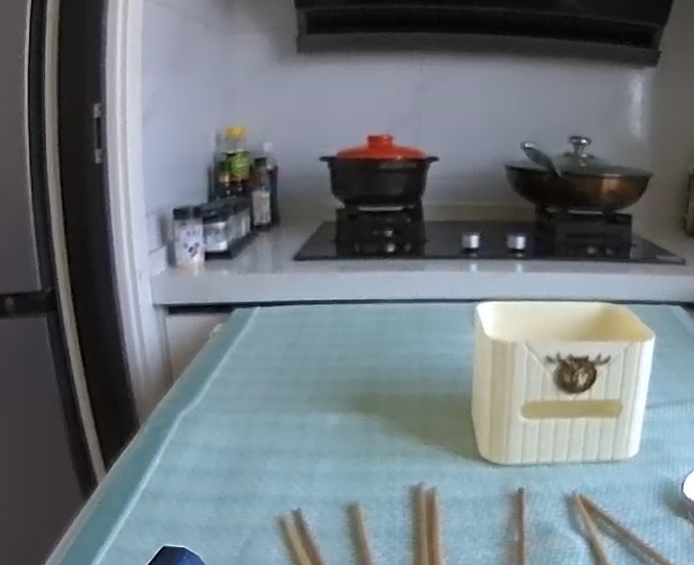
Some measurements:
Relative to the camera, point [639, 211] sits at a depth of 1574mm.
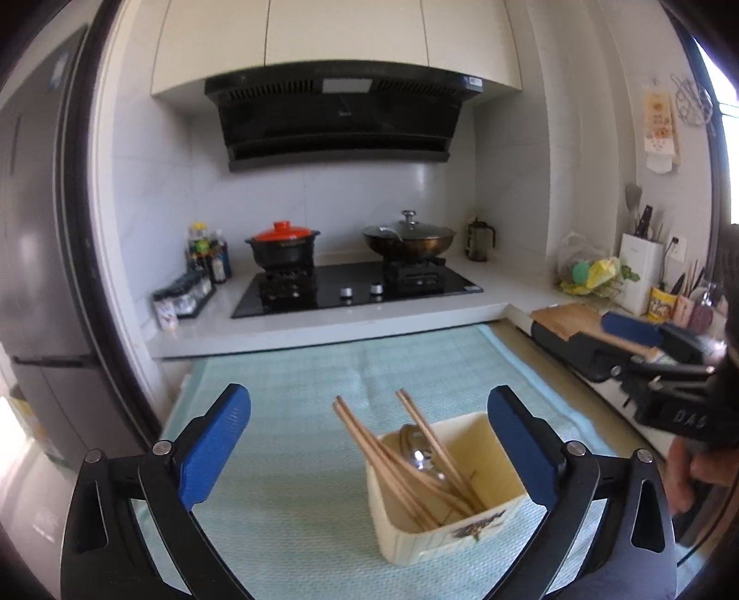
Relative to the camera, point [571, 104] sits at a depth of 631mm.
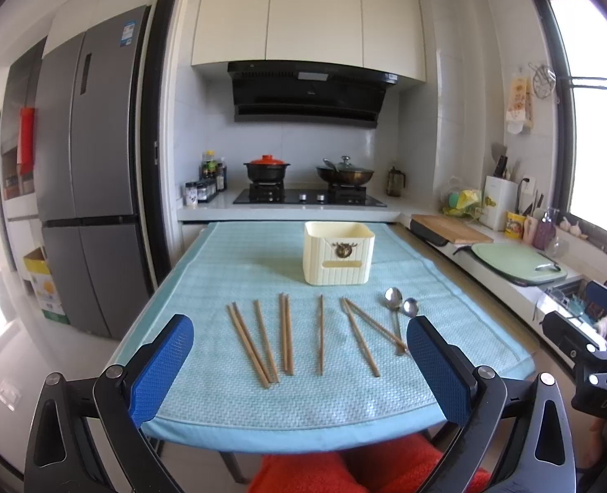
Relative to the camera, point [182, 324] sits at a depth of 99mm.
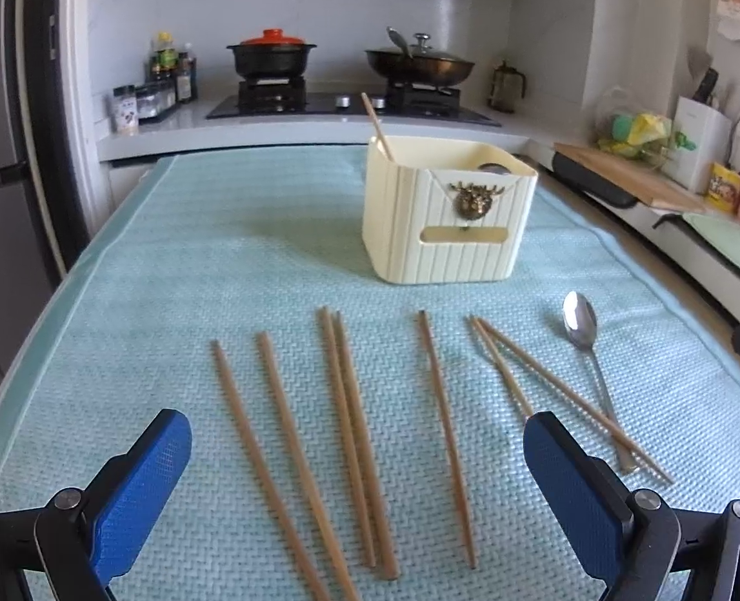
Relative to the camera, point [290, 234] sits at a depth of 483mm.
